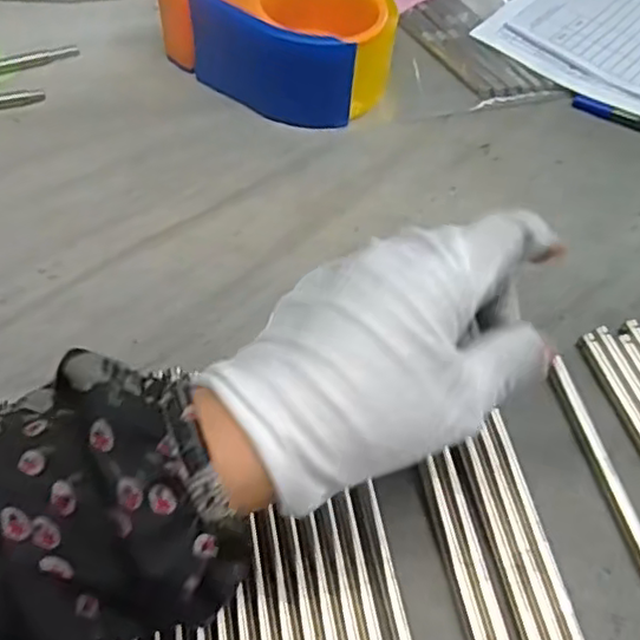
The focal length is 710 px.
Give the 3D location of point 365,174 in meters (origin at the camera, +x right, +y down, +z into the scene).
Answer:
(0.026, -0.083, 0.402)

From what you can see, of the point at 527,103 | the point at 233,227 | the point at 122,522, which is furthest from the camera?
the point at 527,103

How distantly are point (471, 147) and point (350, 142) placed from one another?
0.236ft

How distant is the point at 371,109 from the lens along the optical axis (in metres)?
0.437

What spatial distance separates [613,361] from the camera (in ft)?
1.087

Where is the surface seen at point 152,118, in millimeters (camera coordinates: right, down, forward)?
(-102, -123, 428)

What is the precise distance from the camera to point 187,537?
0.193 m

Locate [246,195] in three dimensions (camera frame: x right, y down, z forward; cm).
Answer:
(-4.1, -7.0, 39.4)

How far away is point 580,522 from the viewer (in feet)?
0.964

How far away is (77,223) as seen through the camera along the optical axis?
0.379m

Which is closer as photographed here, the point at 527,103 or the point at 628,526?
the point at 628,526

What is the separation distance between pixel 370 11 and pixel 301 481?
310 millimetres

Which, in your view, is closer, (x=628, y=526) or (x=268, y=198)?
(x=628, y=526)

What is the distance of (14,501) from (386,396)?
10.4cm

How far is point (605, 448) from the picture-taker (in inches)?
12.09

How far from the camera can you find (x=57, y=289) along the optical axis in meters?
0.356

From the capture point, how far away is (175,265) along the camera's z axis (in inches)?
14.37

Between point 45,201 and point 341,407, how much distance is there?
0.850 ft

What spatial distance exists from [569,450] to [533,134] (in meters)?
0.203

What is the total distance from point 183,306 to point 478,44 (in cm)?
26.7

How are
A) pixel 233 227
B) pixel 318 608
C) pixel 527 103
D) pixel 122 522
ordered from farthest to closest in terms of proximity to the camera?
pixel 527 103 → pixel 233 227 → pixel 318 608 → pixel 122 522

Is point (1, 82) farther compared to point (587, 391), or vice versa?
point (1, 82)

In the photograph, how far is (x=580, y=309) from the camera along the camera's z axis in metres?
0.349
